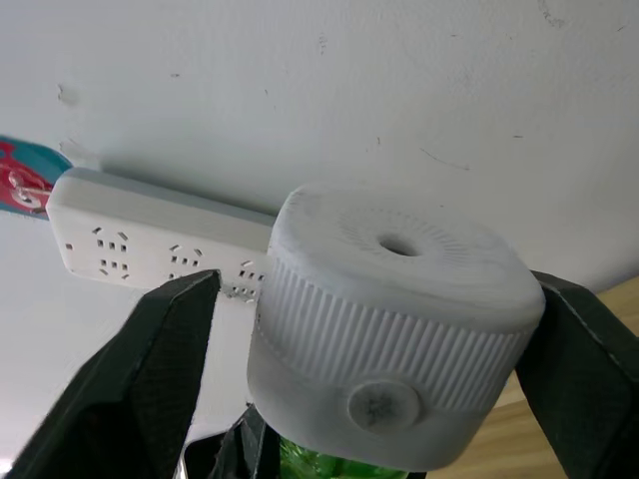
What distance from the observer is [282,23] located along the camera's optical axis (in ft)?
0.508

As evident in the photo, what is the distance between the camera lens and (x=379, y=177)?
8.59 inches

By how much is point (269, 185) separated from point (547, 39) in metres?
0.150

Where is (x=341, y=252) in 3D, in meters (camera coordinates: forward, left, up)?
(0.072, -0.004, -0.002)

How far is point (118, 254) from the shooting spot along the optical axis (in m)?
0.230

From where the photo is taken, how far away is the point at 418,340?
69mm

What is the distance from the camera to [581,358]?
69mm

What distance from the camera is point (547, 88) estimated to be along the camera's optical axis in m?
0.174

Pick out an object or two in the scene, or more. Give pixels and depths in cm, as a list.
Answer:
- mosquito repellent heater (394, 315): 6.8 cm

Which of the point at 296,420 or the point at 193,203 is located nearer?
the point at 296,420

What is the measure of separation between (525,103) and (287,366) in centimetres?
17.2

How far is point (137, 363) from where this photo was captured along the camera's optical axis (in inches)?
2.41

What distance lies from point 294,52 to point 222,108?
0.045 meters

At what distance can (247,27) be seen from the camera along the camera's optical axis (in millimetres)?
156

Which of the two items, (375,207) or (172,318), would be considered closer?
(172,318)

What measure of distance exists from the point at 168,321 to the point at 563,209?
0.799ft

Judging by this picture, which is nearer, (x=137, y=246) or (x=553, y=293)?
(x=553, y=293)

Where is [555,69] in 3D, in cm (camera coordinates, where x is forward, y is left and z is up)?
(16.6, -10.2, 7.4)
